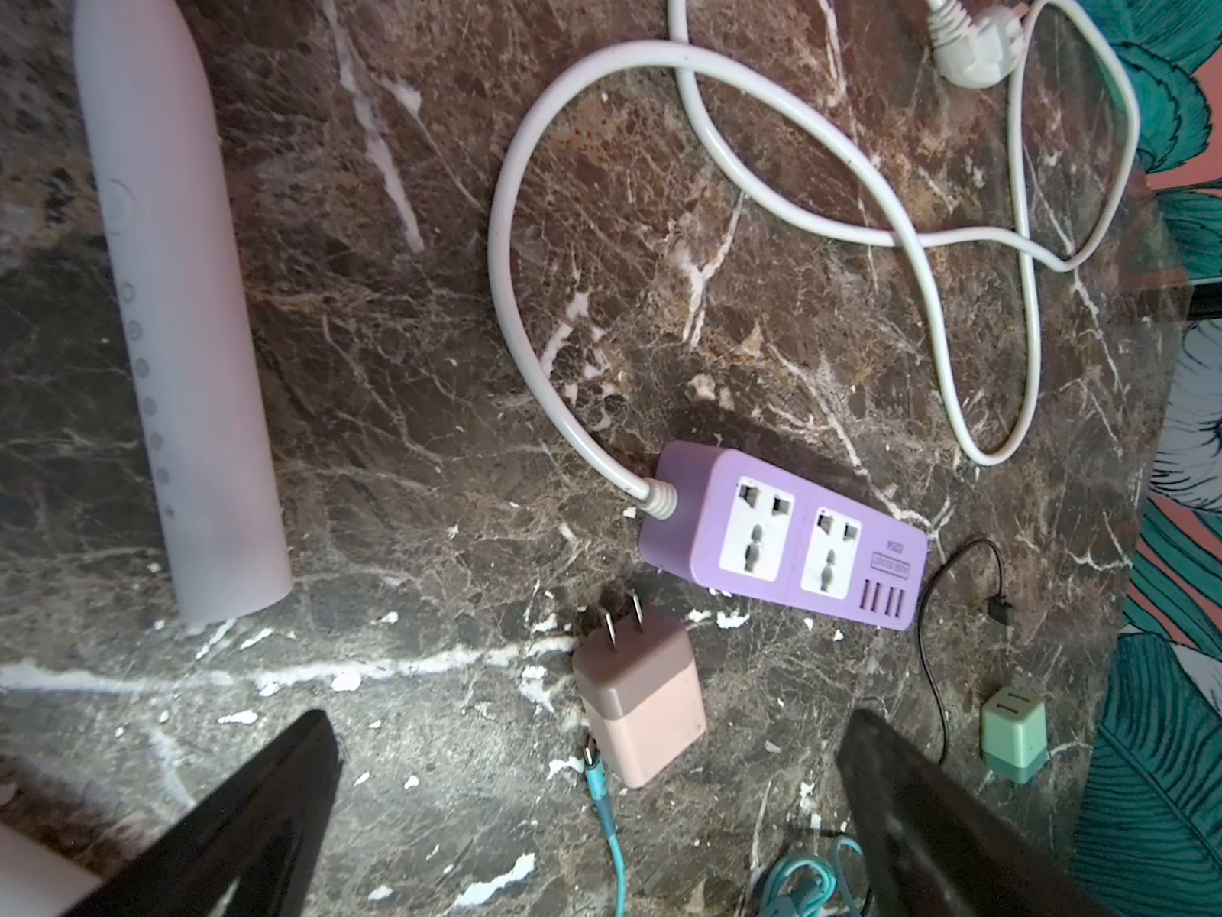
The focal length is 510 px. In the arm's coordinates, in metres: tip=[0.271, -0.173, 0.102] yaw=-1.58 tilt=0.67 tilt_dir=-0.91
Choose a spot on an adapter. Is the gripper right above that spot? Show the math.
Adapter: pixel (646, 706)
Spot straight below the gripper: (443, 592)
Error right in the picture ≈ 0.062 m
Error up in the picture ≈ -0.042 m
Picture right, in the arm's axes = (cos(yaw), sin(yaw)) = (cos(-1.58), sin(-1.58)) = (-0.009, -1.000)
Picture up, in the arm's axes = (-sin(yaw), cos(yaw)) = (1.000, -0.009)
Move = error right × picture right + error up × picture up = 0.062 × (-0.009, -1.000) + (-0.042) × (1.000, -0.009) = (-0.043, -0.062) m
Goal = tip + move = (0.271, -0.173) + (-0.043, -0.062) = (0.228, -0.235) m
Length of the move = √((-0.043)² + (-0.062)²) = 0.075 m
Lined up (within 0.02 m)? 0.075 ≥ 0.02, so no
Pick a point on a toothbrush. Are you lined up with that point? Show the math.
Toothbrush: pixel (172, 318)
Spot straight below the gripper: (443, 592)
Error right in the picture ≈ -0.065 m
Error up in the picture ≈ 0.076 m
Picture right, in the arm's axes = (cos(yaw), sin(yaw)) = (cos(-1.58), sin(-1.58)) = (-0.009, -1.000)
Picture up, in the arm's axes = (-sin(yaw), cos(yaw)) = (1.000, -0.009)
Move = error right × picture right + error up × picture up = -0.065 × (-0.009, -1.000) + 0.076 × (1.000, -0.009) = (0.077, 0.064) m
Goal = tip + move = (0.271, -0.173) + (0.077, 0.064) = (0.348, -0.109) m
Length of the move = √(0.077² + 0.064²) = 0.100 m
Lined up (within 0.02 m)? 0.100 ≥ 0.02, so no
